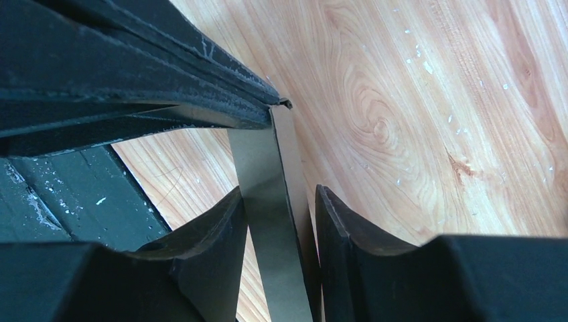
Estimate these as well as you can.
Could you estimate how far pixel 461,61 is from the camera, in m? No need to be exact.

Pixel 461,61 sits about 0.19 metres away.

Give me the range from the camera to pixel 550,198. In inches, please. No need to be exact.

Its depth is about 8 inches.

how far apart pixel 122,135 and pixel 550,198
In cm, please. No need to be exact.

Roughly 27 centimetres in a straight line.

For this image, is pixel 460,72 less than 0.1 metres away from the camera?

Nope.

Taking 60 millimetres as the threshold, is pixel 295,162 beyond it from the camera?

Yep.

